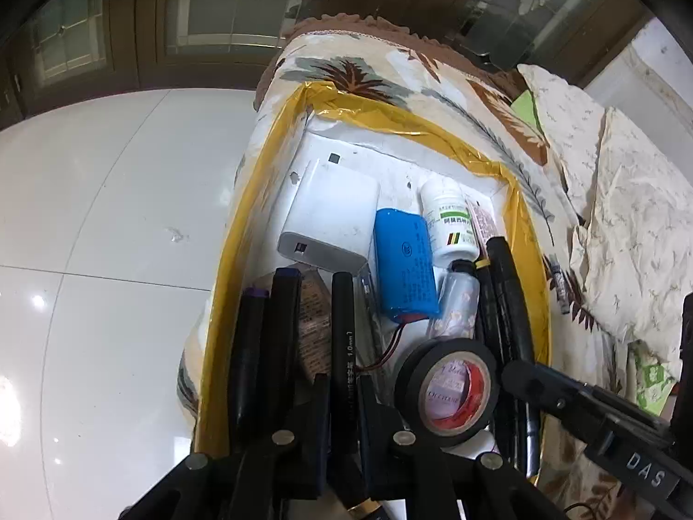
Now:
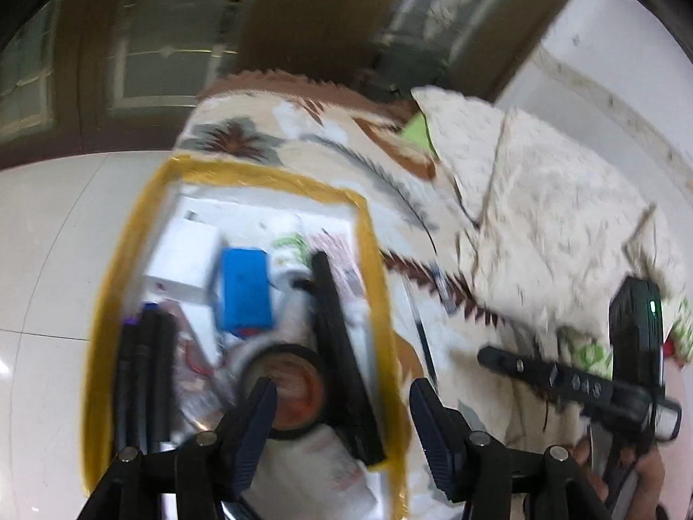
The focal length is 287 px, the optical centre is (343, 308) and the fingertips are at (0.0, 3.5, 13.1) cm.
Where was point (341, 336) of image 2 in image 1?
[514, 336]
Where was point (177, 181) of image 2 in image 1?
[308, 114]
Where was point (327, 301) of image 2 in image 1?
[504, 293]
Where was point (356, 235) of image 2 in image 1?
[503, 216]
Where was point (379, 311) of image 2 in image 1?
[536, 310]
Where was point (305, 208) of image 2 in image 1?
[453, 173]
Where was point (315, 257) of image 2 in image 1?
[491, 239]
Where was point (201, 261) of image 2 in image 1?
[364, 221]
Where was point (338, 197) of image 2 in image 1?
[489, 168]
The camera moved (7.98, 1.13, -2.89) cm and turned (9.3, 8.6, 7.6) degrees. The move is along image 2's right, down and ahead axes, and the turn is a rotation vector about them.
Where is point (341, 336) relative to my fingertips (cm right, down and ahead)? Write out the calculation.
In image 1: (514, 336)
Lens distortion: too large to triangulate
Estimated depth ≈ 18.8 cm
Right of the camera = (x - centre x) · depth / focal length = (341 - 343) · 18.8 / 287 = -0.1 cm
Down from the camera = (y - centre y) · depth / focal length = (336 - 308) · 18.8 / 287 = 1.8 cm
From the fingertips = (right, down, depth) - fingertips = (-0.1, 1.8, 18.8) - (0.0, 3.5, 13.1) = (-0.1, -1.7, 5.7) cm
Would closing now pinch that exact spot? no
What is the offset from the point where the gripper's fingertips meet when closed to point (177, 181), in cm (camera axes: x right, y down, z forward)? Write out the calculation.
In image 1: (308, 114)
Lens distortion: too large to triangulate
Estimated depth ≈ 19.8 cm
Right of the camera ≈ -14.2 cm
Down from the camera ≈ -10.9 cm
From the fingertips = (right, down, depth) - fingertips = (-14.2, -10.9, 19.8) - (0.0, 3.5, 13.1) = (-14.2, -14.4, 6.7) cm
Would closing now pinch that exact spot? no
